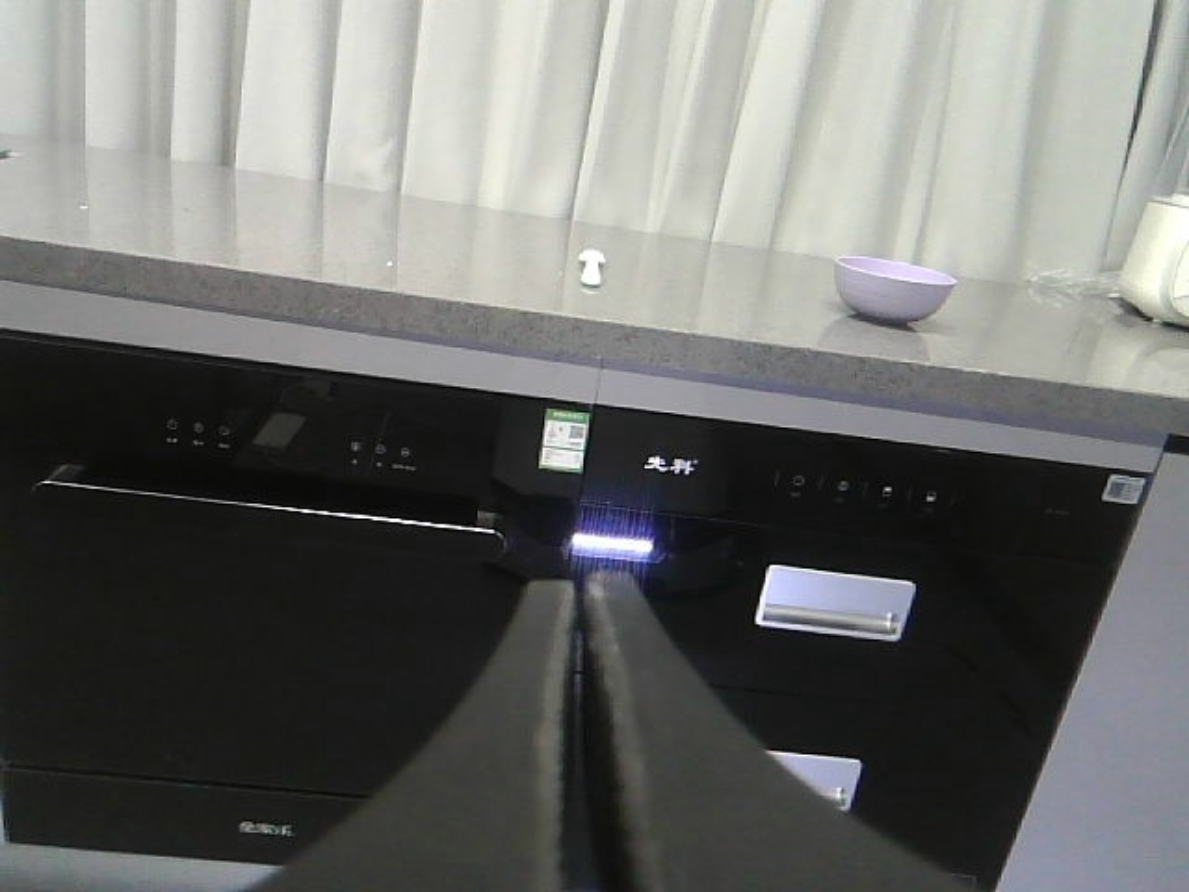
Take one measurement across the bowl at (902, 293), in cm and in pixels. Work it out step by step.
Real size: about 11.5 cm
Opposite edges: (835, 277), (943, 304)
Apparent size = sqrt((943 - 835)^2 + (304 - 277)^2) = 111 px
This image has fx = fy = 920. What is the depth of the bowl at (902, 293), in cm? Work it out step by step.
Distance = focal length * real size / apparent size = 920 * 11.5 / 111 = 95.3 cm
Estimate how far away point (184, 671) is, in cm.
98.8
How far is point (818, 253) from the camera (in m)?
1.444
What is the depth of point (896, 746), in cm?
105.8
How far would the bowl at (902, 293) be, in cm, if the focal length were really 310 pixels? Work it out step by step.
Distance = focal length * real size / apparent size = 310 * 11.5 / 111 = 32.1 cm
